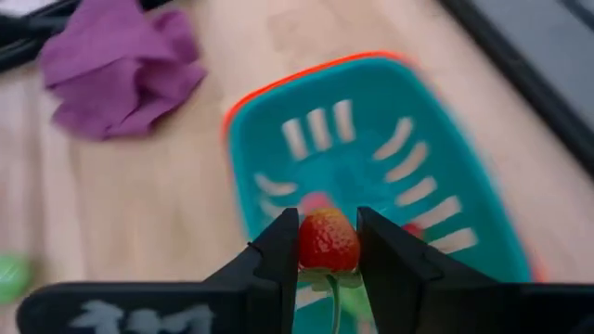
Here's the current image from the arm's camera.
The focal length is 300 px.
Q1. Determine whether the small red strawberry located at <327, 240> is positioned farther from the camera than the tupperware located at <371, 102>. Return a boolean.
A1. False

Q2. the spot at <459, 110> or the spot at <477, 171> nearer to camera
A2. The spot at <477, 171>

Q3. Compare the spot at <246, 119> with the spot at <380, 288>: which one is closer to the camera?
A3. The spot at <380, 288>

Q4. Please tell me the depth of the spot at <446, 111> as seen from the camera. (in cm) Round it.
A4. 21 centimeters

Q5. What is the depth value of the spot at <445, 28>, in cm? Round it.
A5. 36 centimeters

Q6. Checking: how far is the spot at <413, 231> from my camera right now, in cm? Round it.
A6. 27 centimeters

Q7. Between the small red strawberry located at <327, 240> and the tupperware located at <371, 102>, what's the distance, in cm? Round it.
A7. 22 centimeters

